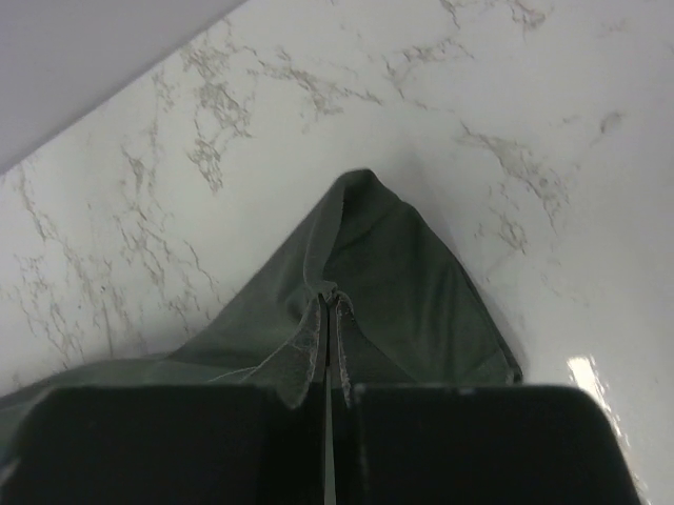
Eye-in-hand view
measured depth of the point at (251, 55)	0.316 m.
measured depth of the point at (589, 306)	0.209 m.
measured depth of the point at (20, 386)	0.417 m.
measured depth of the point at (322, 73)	0.287 m.
